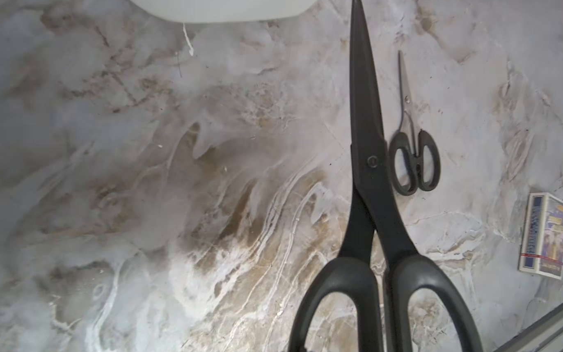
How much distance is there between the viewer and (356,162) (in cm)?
10.4

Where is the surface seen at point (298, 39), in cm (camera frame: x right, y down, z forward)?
(1.3, -9.0, 20.9)

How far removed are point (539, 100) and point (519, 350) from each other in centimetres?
28.2

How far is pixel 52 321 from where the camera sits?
142 mm

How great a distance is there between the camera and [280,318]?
18.7 centimetres

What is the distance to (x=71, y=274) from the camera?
14.7 cm

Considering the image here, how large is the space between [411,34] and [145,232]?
261mm

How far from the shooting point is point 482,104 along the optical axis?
0.29 meters

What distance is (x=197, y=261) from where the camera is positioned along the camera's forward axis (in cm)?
17.0

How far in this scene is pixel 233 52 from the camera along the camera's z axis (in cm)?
19.0

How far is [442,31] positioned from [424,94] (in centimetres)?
6.3

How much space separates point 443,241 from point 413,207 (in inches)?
2.07

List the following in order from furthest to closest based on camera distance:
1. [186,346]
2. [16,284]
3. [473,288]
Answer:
[473,288], [186,346], [16,284]

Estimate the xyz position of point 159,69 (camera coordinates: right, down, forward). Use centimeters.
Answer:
(-7.1, -5.7, 17.3)

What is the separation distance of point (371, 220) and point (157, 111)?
0.448 feet

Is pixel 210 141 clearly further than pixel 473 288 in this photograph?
No

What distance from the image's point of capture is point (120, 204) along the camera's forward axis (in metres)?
0.16

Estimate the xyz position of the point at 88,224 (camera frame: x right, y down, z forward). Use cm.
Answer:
(-10.4, 2.5, 15.2)

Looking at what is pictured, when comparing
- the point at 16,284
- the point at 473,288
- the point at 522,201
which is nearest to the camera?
the point at 16,284

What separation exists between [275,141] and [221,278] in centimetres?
9.3

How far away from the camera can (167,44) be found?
0.576 ft

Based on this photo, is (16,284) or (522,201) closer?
(16,284)
